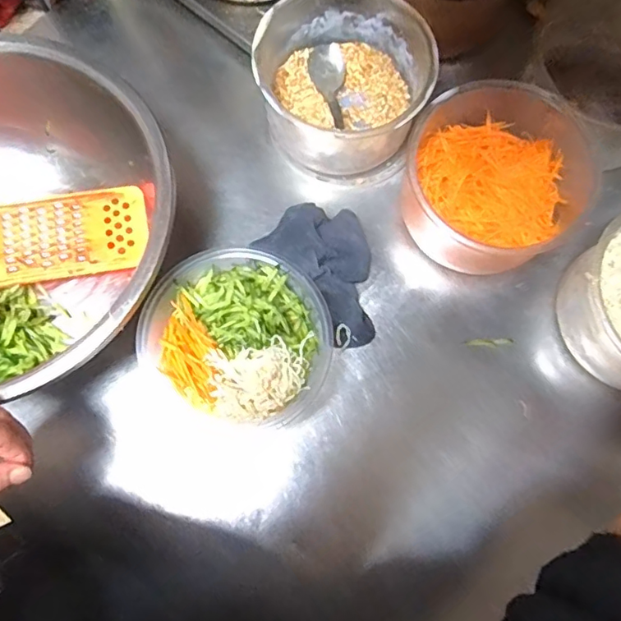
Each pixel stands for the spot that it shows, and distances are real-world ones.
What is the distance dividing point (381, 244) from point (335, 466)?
23.6 centimetres

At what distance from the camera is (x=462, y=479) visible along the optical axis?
1.666 ft

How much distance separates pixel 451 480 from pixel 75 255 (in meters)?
0.430

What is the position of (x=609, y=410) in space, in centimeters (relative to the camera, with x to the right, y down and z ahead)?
(29.2, 9.7, 51.2)

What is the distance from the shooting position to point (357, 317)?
1.738 feet

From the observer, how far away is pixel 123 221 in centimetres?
54.3

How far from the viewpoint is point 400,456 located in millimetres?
505

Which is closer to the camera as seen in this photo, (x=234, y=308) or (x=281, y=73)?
(x=234, y=308)

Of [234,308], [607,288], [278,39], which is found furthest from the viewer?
[278,39]

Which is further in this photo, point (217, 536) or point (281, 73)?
point (281, 73)

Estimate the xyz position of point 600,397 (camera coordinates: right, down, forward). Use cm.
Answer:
(28.5, 8.5, 51.6)

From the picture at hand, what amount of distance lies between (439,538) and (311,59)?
524 mm

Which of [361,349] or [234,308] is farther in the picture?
[361,349]

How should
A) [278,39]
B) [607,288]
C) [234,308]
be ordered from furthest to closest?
[278,39]
[607,288]
[234,308]

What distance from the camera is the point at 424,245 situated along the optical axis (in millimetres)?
544

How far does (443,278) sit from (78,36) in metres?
0.530

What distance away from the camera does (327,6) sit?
546mm

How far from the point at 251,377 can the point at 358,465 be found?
0.144 m

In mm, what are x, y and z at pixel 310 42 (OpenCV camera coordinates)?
(0, -299, 585)

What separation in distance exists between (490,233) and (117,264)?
1.231 ft

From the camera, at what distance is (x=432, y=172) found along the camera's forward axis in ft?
1.766

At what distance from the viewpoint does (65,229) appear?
532 millimetres

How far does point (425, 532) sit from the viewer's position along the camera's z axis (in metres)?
0.494
